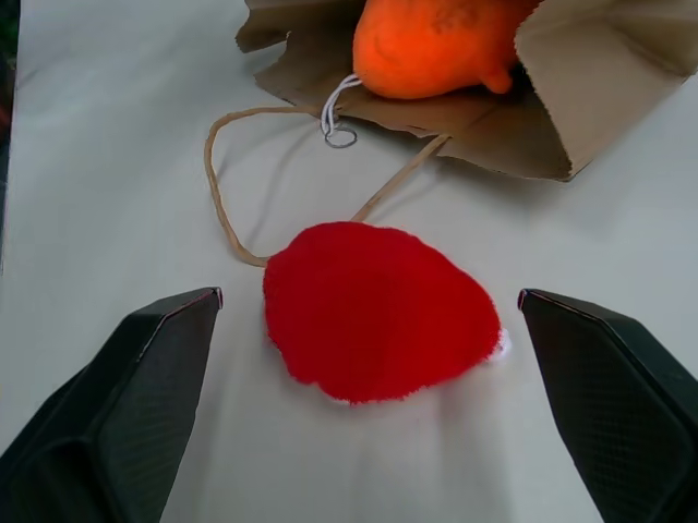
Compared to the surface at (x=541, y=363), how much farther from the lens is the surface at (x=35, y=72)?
22.3 centimetres, approximately.
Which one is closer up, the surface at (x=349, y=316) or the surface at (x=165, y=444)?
I'd say the surface at (x=165, y=444).
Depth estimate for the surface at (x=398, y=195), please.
19.4 centimetres.
